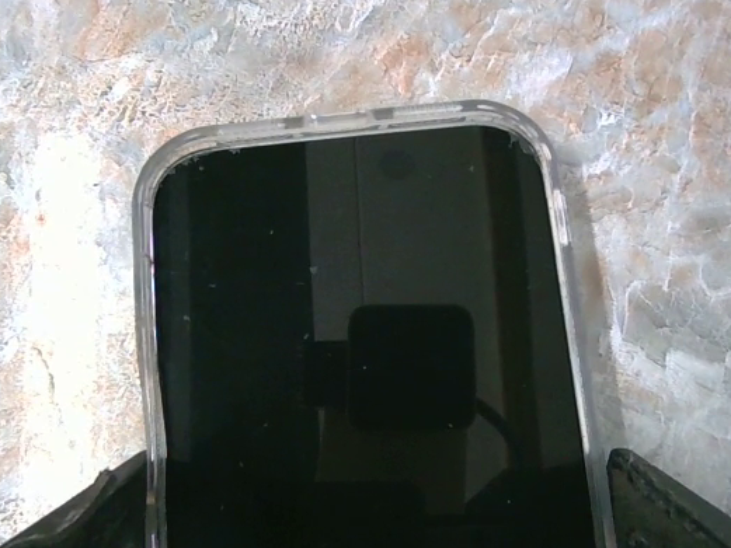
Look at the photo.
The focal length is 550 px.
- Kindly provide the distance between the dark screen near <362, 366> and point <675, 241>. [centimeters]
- 6.4 centimeters
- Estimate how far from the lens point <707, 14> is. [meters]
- 0.108 meters
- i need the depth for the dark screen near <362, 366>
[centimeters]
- 9.5 centimeters
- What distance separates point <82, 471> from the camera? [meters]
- 0.102 meters
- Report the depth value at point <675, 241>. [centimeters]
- 10.3 centimeters
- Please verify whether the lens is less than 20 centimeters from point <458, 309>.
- yes
